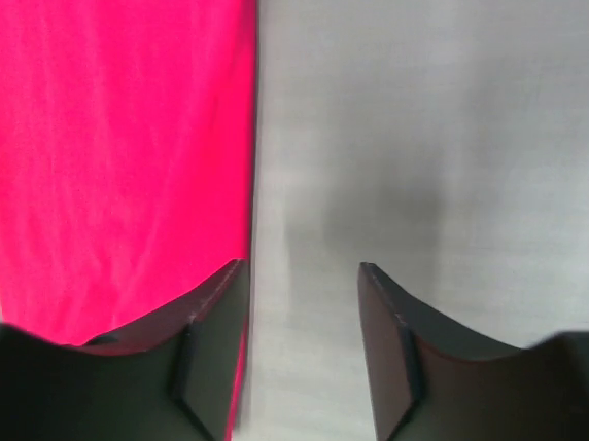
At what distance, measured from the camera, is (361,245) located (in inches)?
6.83

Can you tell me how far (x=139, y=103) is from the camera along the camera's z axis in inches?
7.84

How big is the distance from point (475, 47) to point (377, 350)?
0.367 ft

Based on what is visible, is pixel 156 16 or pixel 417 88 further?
pixel 156 16

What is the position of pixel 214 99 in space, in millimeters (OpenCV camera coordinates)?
(-36, -55, 183)

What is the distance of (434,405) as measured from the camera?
0.061m

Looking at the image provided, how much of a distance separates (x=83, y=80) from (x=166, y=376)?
0.193 metres

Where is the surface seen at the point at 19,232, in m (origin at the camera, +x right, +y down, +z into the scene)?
(-0.172, 0.008, 0.256)

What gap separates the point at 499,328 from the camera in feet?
0.514

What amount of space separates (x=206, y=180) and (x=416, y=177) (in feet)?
0.319

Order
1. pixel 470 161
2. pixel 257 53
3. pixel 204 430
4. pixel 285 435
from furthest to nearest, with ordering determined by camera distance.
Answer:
pixel 285 435, pixel 257 53, pixel 470 161, pixel 204 430

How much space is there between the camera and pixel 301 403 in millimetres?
201

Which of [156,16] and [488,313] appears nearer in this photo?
[488,313]

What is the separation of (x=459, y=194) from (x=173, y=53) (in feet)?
0.460

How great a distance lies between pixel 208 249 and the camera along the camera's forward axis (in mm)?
198

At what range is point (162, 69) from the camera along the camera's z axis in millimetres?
190

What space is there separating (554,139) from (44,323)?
29.7 cm

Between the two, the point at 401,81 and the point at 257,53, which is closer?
the point at 401,81

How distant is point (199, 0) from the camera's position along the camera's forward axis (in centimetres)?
17.6

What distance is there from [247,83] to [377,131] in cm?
6.1

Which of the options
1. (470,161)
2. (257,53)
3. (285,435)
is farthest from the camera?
(285,435)

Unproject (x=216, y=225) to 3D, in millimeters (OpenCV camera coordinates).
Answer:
(-37, 2, 195)

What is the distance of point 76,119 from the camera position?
0.217 m
